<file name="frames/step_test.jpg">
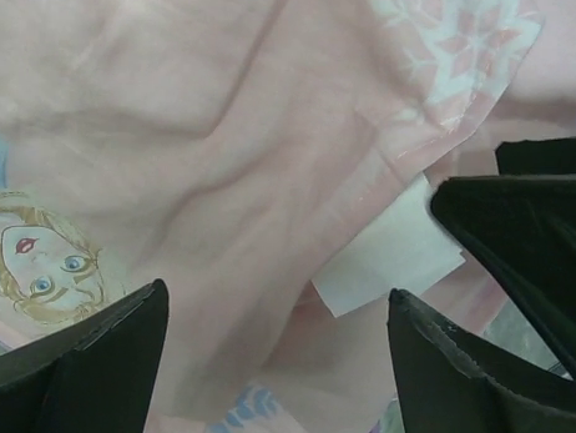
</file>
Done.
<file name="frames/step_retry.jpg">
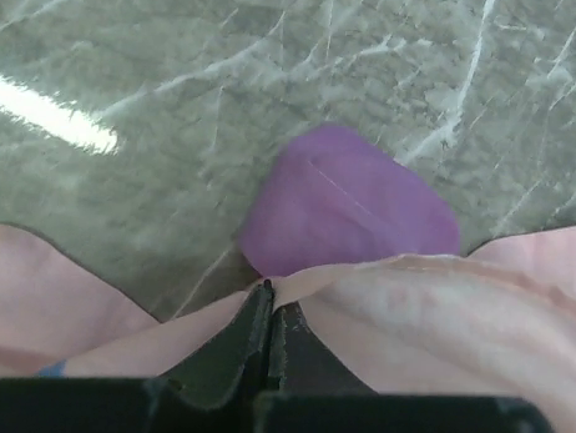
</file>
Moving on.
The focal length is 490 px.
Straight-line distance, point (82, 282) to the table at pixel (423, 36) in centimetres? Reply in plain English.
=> ~19.9 centimetres
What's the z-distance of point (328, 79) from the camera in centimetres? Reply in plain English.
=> Maybe 23.2 centimetres.
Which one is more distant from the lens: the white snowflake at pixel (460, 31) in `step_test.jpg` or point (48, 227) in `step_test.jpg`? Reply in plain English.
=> Farther: point (48, 227) in `step_test.jpg`
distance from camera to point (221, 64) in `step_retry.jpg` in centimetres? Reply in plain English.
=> It's roughly 21.4 centimetres from the lens.
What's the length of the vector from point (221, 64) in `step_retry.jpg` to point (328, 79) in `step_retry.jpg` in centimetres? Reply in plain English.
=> Close to 5.1 centimetres.
